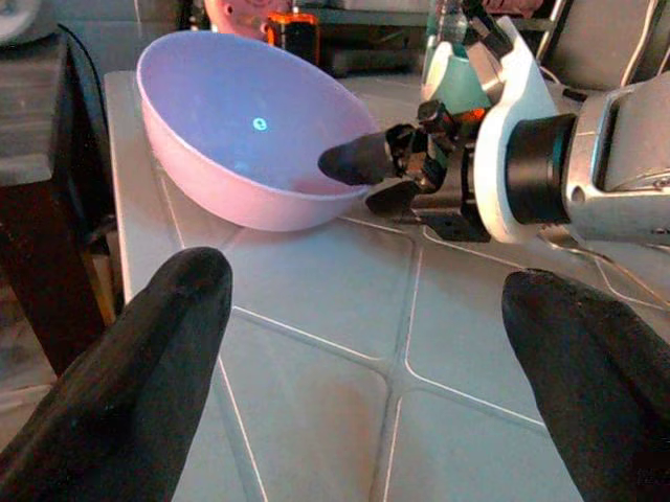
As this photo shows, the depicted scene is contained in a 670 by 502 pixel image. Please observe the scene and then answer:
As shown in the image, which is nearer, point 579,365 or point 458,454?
point 579,365

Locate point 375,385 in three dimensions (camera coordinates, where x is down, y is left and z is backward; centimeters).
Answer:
(5.2, -1.3, -16.6)

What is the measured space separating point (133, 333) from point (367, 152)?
182 mm

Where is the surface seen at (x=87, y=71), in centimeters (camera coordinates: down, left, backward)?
(-34.9, 49.0, -81.1)

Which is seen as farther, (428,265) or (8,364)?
(8,364)

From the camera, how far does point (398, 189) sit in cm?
24.5

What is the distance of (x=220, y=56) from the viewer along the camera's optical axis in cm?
27.5

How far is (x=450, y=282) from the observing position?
0.223 m

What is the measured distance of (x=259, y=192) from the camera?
20.8 cm

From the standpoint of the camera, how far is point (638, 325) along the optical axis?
0.070 meters

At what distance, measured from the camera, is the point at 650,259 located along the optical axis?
259 millimetres

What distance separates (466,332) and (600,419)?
0.127 m

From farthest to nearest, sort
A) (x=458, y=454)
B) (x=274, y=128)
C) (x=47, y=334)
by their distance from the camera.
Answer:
(x=47, y=334)
(x=274, y=128)
(x=458, y=454)

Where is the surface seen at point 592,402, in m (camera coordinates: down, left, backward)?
(0.025, -0.041, -0.069)

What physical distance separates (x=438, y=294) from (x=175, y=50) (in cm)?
20.5

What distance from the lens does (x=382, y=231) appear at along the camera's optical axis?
0.265 meters

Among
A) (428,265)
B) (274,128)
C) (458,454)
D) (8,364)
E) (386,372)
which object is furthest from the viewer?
(8,364)

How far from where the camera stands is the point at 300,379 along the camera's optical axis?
0.166m

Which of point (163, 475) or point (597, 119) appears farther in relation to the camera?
point (597, 119)

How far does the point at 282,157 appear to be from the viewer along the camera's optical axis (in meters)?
0.306

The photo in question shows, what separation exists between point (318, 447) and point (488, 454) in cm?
5.8

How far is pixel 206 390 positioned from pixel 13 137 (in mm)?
397
